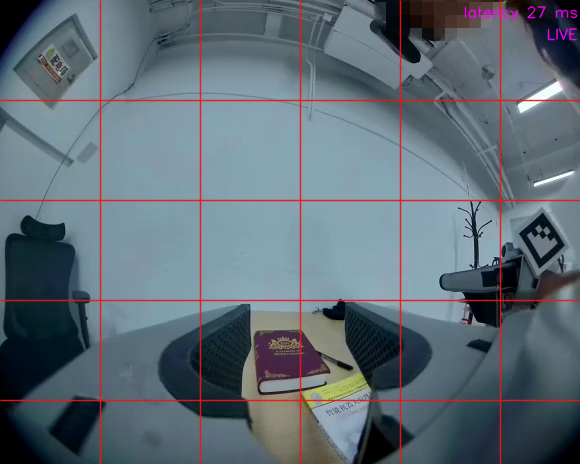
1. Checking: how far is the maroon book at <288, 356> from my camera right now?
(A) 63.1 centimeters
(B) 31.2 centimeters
B
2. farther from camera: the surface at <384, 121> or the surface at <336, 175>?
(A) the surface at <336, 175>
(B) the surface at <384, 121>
B
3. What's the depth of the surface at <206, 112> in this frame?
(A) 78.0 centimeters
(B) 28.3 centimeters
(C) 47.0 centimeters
A
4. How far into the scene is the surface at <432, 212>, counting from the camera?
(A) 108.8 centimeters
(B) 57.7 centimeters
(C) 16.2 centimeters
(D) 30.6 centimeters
A
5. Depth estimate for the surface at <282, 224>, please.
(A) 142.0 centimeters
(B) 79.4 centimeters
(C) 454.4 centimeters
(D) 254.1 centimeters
B
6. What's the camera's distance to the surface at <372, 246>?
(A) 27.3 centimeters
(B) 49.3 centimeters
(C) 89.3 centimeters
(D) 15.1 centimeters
C
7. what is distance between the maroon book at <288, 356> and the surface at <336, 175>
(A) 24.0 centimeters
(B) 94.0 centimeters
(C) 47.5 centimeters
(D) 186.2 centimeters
B
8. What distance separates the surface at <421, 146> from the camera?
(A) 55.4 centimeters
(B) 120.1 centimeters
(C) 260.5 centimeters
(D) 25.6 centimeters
B
